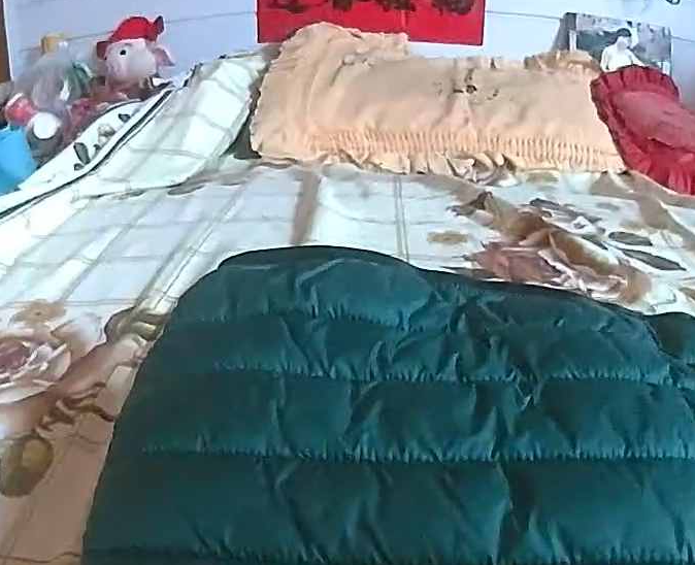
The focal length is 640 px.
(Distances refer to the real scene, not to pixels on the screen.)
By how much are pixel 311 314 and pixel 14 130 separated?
1.003 m

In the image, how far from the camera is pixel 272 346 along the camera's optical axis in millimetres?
257

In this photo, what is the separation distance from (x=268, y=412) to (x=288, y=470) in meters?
0.028

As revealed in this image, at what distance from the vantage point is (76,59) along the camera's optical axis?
1224 millimetres

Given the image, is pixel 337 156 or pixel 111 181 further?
pixel 337 156

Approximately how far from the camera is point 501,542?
172mm

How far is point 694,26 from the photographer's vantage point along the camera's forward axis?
1.233 metres

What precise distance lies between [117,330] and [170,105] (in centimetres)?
76.3

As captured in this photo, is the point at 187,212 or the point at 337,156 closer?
the point at 187,212

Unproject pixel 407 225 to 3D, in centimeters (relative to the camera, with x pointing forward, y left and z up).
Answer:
(67.9, -6.3, 6.2)

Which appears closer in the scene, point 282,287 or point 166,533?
point 166,533

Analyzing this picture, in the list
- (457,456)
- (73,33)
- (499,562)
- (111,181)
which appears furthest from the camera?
(73,33)

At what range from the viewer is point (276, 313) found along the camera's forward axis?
0.909 feet

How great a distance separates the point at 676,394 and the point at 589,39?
1295mm

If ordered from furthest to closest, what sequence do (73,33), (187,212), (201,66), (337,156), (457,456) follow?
1. (73,33)
2. (201,66)
3. (337,156)
4. (187,212)
5. (457,456)

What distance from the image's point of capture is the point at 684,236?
2.180 feet

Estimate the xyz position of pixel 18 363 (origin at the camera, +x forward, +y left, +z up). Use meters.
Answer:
(0.458, 0.264, -0.051)

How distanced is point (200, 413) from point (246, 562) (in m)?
0.066

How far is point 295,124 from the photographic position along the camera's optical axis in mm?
1117

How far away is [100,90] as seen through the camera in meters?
1.195

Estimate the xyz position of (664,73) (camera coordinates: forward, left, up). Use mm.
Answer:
(1278, -700, 518)

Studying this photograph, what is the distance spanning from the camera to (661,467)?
0.185 m

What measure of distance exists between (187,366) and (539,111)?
1011mm
